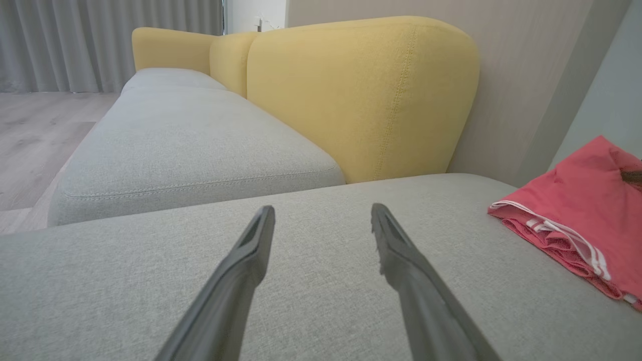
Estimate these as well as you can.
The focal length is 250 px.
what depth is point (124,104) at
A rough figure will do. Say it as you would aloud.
Seven hundred ninety-five millimetres

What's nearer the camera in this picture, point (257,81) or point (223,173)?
Point (223,173)

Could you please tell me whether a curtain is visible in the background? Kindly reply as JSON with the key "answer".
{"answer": "yes"}

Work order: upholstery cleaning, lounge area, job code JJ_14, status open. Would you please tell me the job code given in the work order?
The job code in the work order is JJ_14.

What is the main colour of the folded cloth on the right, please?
Pinkish red

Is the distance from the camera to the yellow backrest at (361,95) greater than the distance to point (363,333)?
Yes

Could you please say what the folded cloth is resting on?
A sofa seat

